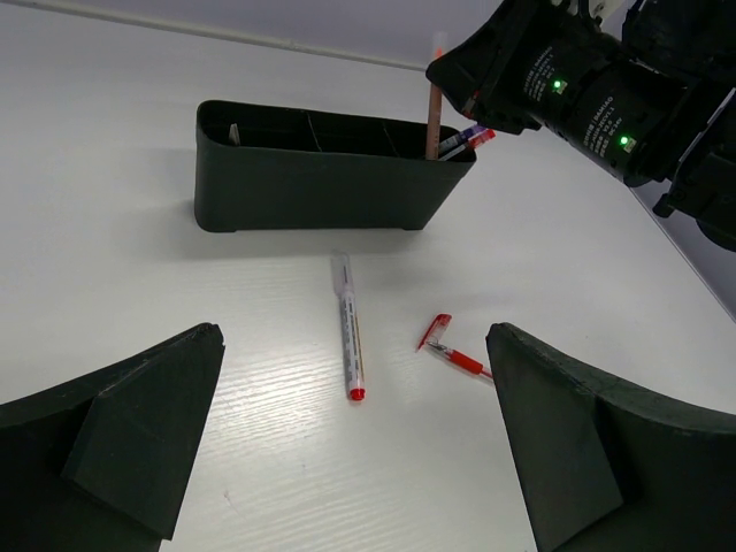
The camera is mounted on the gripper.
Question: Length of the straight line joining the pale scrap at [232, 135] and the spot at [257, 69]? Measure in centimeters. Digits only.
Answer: 25.6

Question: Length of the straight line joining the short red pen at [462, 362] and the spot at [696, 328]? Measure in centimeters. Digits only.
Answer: 37.0

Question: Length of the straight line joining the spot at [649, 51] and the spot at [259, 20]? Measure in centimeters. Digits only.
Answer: 50.9

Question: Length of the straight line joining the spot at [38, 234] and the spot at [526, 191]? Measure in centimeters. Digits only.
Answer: 53.0

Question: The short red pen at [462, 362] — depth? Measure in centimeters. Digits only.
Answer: 38.6

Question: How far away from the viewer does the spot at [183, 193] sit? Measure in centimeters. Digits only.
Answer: 39.2

